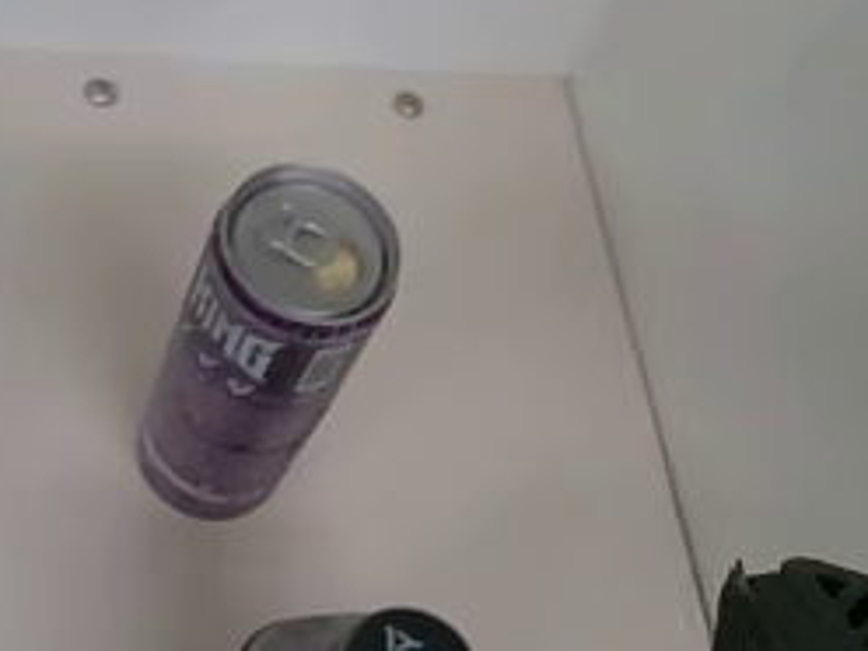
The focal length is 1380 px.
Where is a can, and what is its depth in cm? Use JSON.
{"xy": [288, 299], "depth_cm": 39.6}
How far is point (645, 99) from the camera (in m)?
0.601
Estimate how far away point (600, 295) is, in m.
0.622
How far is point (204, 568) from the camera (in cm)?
51.9
